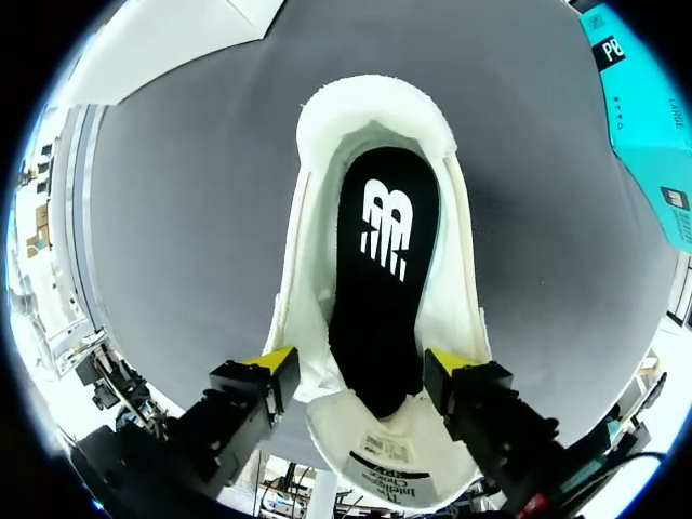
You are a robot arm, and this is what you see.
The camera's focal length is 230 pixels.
the black insole near (378,270) distance to camera: 14.0 centimeters
point-to-point distance the black insole near (378,270)–the point at (345,240): 2.8 centimeters
the point at (226,263) depth: 19.2 centimeters
